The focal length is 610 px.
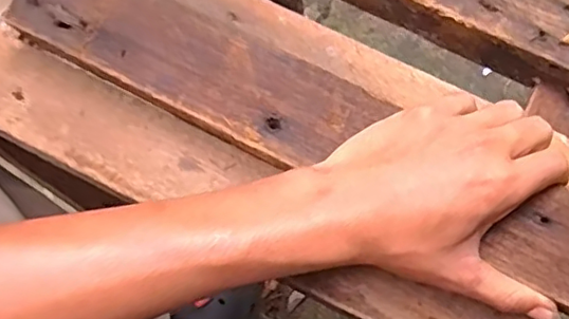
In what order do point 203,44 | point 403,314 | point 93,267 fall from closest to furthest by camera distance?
point 93,267 < point 403,314 < point 203,44

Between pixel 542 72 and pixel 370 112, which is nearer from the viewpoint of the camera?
pixel 370 112

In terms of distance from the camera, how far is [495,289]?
31.0 centimetres

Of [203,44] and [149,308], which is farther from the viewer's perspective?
[203,44]

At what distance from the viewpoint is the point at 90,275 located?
294 mm

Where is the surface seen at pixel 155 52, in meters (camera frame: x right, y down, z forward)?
(-0.075, -0.063, 0.389)

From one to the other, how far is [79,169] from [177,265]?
13.7 cm

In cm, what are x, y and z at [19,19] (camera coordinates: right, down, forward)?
(-15.9, -8.3, 40.9)

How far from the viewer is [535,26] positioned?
41.0 cm

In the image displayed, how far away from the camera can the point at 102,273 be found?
29.4 cm

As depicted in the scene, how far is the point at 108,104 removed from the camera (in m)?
0.417

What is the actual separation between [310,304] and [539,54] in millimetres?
482

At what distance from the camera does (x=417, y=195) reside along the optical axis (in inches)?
11.70

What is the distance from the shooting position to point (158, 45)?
0.389m

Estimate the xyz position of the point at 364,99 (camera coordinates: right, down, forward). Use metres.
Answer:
(0.047, -0.034, 0.356)

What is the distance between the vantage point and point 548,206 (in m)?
0.320

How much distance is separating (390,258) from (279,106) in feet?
0.375

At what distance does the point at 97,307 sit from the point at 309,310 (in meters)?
0.515

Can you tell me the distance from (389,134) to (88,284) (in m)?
0.165

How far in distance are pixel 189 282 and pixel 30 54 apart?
0.217m

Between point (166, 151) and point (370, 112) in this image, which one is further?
point (166, 151)

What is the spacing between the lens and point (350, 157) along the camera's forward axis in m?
0.322

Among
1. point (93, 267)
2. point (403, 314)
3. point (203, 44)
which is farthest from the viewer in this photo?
point (203, 44)
